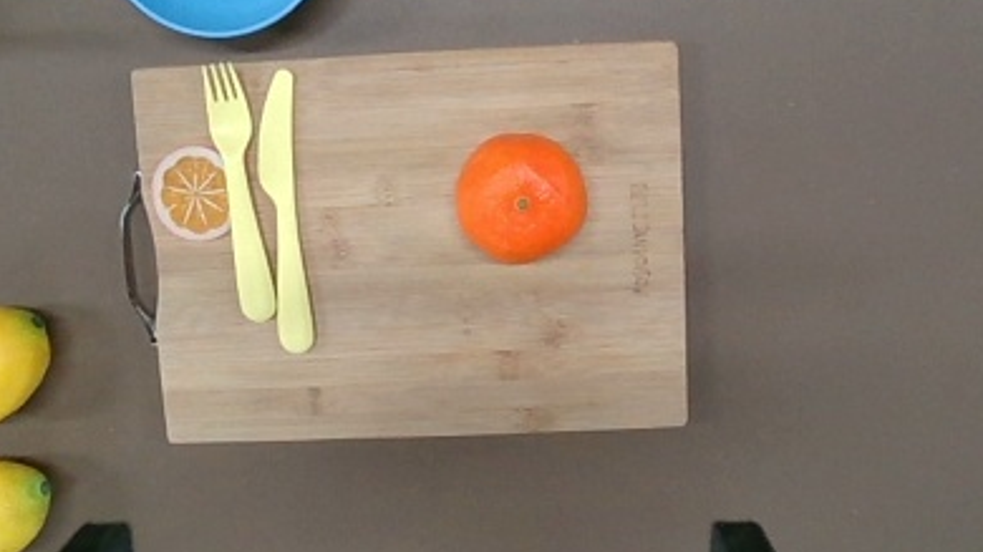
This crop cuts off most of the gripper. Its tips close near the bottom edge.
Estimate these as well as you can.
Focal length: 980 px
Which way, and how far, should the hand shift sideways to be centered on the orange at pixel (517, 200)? right by 2.6 cm
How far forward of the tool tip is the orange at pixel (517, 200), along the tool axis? 37.0 cm
